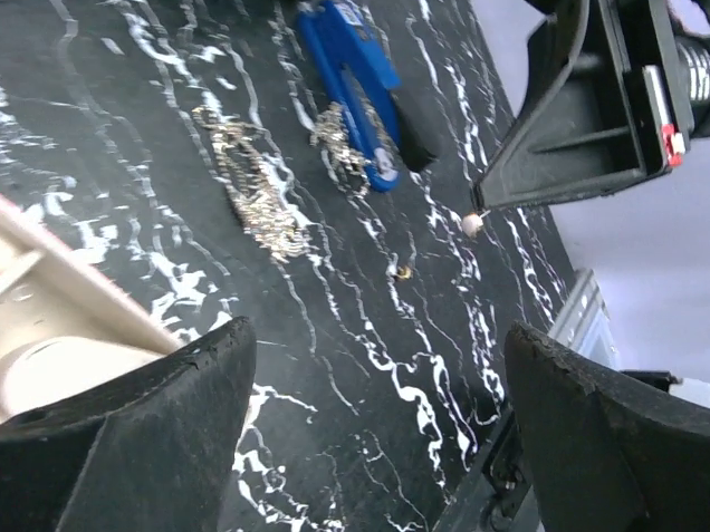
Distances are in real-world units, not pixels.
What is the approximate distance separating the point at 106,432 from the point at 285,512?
26.6 centimetres

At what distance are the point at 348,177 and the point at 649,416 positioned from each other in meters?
0.339

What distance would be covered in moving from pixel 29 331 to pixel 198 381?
12.9cm

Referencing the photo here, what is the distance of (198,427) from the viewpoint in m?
0.106

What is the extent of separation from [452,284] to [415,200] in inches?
3.54

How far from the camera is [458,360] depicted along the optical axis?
0.452m

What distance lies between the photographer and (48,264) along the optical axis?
0.175 meters

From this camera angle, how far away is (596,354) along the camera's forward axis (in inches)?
26.87

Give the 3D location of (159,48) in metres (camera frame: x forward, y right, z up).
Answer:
(0.299, -0.118, 0.132)

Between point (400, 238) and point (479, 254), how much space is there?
127 millimetres

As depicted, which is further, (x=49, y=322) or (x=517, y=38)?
(x=517, y=38)

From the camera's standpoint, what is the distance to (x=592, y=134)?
225 mm

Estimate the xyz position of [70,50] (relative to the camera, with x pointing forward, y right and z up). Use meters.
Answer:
(0.265, -0.150, 0.114)

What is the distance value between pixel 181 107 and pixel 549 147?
217mm

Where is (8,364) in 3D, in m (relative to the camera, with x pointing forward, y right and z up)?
(0.159, -0.110, -0.031)

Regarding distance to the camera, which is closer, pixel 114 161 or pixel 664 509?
pixel 664 509

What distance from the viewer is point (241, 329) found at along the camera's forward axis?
0.137m

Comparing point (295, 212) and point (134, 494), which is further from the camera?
point (295, 212)

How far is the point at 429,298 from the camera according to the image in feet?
1.433

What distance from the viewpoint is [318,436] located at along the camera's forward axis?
330 millimetres

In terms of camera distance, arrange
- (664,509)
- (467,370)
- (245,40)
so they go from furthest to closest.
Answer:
(467,370)
(245,40)
(664,509)

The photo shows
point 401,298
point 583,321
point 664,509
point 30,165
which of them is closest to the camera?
point 664,509

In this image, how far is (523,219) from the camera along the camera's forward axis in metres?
0.590
